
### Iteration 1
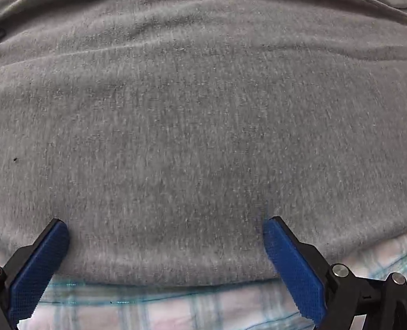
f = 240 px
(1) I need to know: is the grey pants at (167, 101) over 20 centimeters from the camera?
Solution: no
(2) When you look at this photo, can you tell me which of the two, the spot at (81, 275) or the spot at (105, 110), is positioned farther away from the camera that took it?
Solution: the spot at (105, 110)
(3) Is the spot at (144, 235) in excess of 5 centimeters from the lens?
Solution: yes
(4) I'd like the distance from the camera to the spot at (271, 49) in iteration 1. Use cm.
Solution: 15.4 centimeters

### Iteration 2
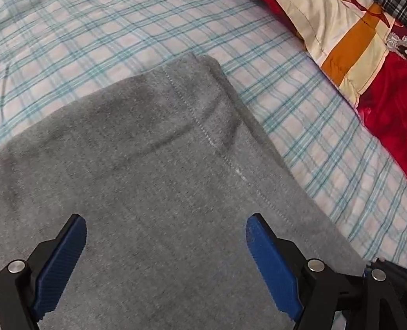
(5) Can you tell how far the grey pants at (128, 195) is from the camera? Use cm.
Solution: 15.3 centimeters
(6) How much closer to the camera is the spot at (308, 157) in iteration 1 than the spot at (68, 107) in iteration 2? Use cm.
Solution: 2.2 centimeters
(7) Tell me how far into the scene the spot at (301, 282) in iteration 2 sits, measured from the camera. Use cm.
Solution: 7.1 centimeters
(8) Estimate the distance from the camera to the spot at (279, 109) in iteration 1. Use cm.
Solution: 13.7 centimeters
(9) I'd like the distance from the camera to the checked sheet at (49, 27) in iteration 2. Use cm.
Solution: 20.9 centimeters
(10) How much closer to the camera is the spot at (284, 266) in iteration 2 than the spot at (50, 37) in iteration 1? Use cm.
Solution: 6.8 centimeters
